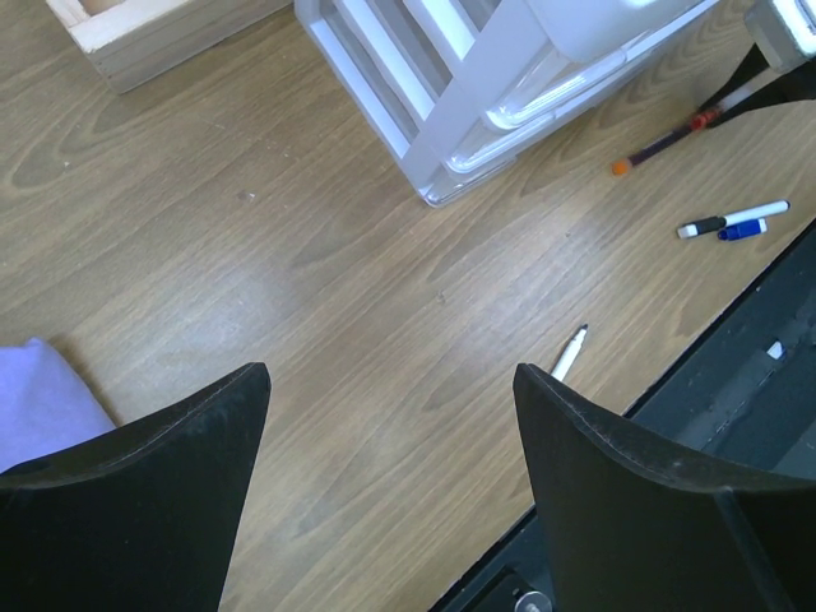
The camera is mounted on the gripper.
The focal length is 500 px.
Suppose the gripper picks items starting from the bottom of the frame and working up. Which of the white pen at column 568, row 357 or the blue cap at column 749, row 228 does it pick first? the white pen
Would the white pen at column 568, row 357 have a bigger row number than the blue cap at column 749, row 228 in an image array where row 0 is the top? yes
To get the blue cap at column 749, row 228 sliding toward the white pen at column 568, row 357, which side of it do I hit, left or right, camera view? right
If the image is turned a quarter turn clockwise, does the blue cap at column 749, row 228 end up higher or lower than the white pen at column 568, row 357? lower
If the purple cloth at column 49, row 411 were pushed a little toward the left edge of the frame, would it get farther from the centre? yes
